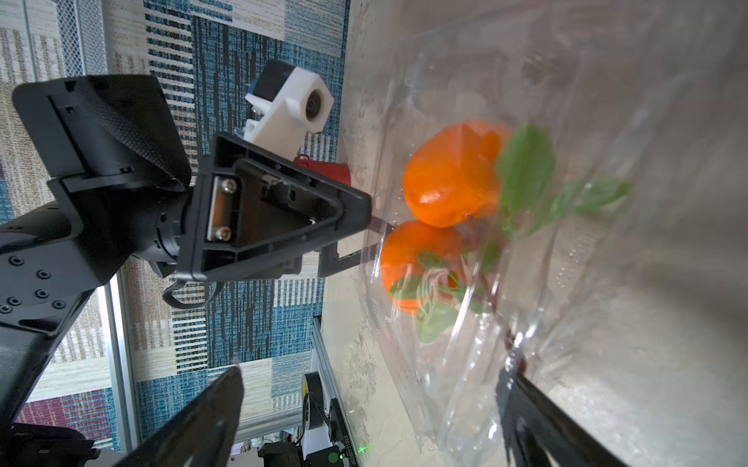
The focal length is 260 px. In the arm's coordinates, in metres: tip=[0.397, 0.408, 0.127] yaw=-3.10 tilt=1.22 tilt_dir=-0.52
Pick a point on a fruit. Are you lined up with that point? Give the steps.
Fruit: at (450, 180)
Going straight down, the gripper lands at: (558, 341)
Gap right in the image ≈ -0.029 m
Gap up in the image ≈ 0.081 m
Image right, in the arm's axes = (cos(yaw), sin(yaw)) = (cos(-3.10), sin(-3.10)) = (-0.999, -0.042)
Image up, in the arm's axes = (-sin(yaw), cos(yaw)) = (0.042, -0.999)
Move = gap right * image right + gap up * image up = -0.029 * (-0.999, -0.042) + 0.081 * (0.042, -0.999) = (0.032, -0.080) m
Target = tip + move = (0.397, 0.408) + (0.032, -0.080) = (0.429, 0.328) m
Distance to move = sqrt(0.032^2 + (-0.080)^2) = 0.086 m
Lined up (within 0.02 m)? 0.086 >= 0.02, so no
